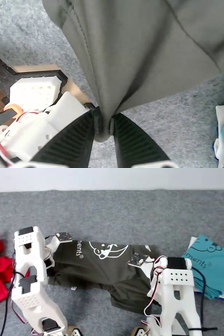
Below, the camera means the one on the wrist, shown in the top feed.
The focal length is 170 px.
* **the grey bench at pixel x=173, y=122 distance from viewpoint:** 0.202 meters
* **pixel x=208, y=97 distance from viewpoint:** 0.176 meters
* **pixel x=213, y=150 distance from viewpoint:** 0.213 meters
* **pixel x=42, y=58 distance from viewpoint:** 0.188 meters
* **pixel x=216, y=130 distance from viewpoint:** 0.196 meters
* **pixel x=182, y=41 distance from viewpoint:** 0.141 meters
